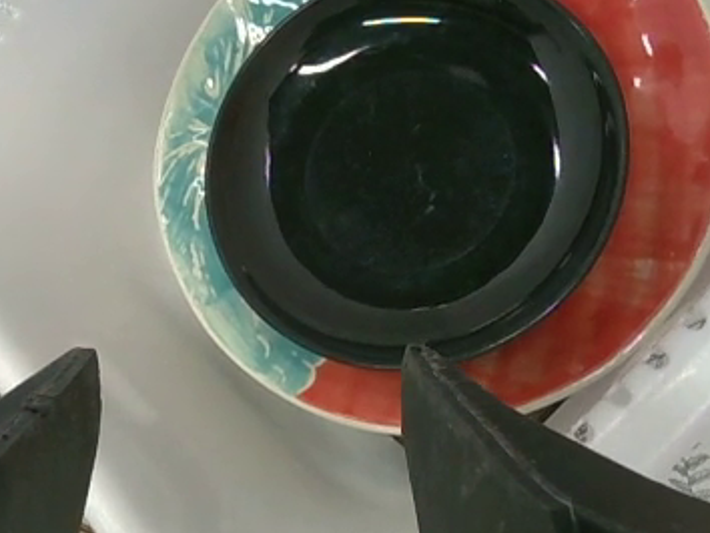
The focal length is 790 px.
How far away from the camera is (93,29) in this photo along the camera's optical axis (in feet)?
1.067

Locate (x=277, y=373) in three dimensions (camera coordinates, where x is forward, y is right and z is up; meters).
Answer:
(0.301, -0.030, -0.041)

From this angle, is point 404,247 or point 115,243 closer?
point 404,247

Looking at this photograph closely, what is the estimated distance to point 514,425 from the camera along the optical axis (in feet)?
0.348

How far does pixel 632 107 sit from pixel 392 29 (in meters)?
0.090

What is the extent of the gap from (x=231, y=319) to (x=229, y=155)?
65 mm

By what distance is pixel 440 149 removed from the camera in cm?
29.2

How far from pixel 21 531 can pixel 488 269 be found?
0.201m

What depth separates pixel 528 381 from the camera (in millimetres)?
275

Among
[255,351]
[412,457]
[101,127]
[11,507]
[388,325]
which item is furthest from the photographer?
[101,127]

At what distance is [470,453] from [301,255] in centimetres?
18.8

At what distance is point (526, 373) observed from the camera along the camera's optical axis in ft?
0.908

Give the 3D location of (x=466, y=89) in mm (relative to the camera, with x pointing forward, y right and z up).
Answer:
(291, 39, 64)

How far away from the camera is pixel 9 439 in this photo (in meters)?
0.093

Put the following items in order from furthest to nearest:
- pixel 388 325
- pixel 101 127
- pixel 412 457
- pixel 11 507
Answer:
pixel 101 127, pixel 388 325, pixel 412 457, pixel 11 507

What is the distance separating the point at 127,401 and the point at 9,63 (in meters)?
0.146

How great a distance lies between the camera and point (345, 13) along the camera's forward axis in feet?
0.985

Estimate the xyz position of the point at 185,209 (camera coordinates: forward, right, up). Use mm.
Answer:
(327, -72, 24)

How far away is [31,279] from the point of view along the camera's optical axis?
30.1 cm

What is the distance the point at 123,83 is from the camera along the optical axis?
348 mm

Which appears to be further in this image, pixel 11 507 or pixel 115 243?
pixel 115 243

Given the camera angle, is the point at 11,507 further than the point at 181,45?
No

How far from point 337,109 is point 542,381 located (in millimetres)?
125
